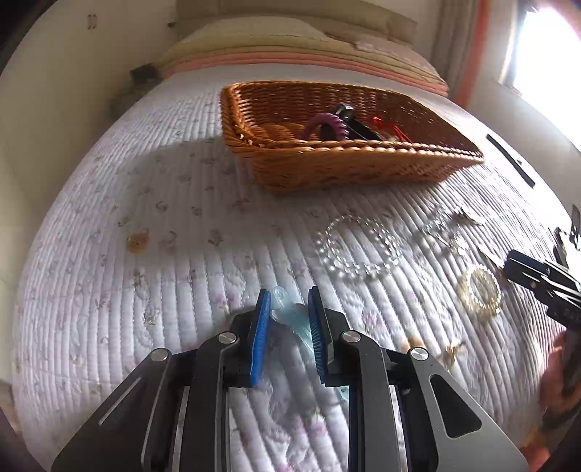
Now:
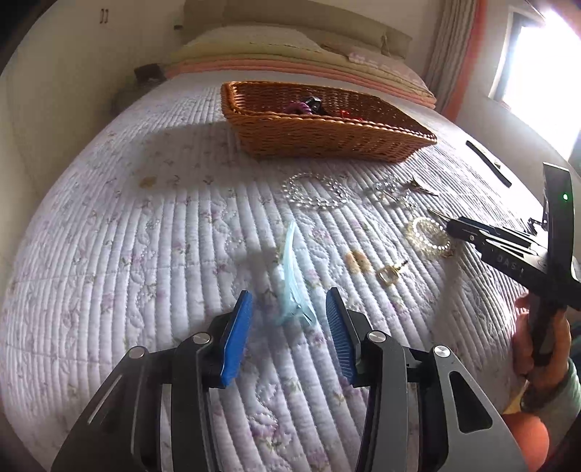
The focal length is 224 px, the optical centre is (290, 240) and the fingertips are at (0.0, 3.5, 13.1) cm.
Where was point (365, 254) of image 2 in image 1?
[422, 338]
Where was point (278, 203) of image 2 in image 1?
[315, 274]
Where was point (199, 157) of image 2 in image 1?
[199, 196]
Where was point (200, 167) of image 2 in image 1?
[202, 216]
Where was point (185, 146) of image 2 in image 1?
[181, 177]
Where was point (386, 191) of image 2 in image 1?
[437, 232]
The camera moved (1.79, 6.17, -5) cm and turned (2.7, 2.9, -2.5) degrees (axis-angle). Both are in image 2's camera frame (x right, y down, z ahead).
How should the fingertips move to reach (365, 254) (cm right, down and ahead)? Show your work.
Match in image 1: (422, 338)
Lens distortion: too large to triangulate
Depth ≈ 16.8 cm
Right of the camera ≈ 5.9 cm
Down from the camera ≈ 1.1 cm
From the fingertips = (right, down, depth) - fingertips = (5.9, 1.1, 16.8) - (0.0, 3.5, 13.1) = (5.9, -2.4, 3.7) cm
Between the fingers? no
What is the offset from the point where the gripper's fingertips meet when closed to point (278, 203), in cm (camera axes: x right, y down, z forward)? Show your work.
Match in image 1: (315, 274)
Lens distortion: small
Corrected for the turn = (315, 274) rotated by (-2.7, -2.9, 2.5) degrees = (302, 286)
Parallax in y = 286 - 203 = 83 px
Pixels from centre = 286 - 240 = 46 px
Depth = (focal length * move down - pixels from centre * move ahead) / parallax = (224 * 6.17 - 46 * (-5)) / 83 = (1382.08 - (-230)) / 83 = 1612.08 / 83 = 19.4 cm
Right of the camera = (x - centre x) * depth / focal length = (278 - 290) * 19.4 / 224 = -1.0 cm
Down from the camera = (y - centre y) * depth / focal length = (203 - 240) * 19.4 / 224 = -3.2 cm
From the fingertips = (right, down, depth) - fingertips = (-1.0, -3.2, 19.4) - (0.0, 3.5, 13.1) = (-1.0, -6.7, 6.3) cm
Between the fingers? no
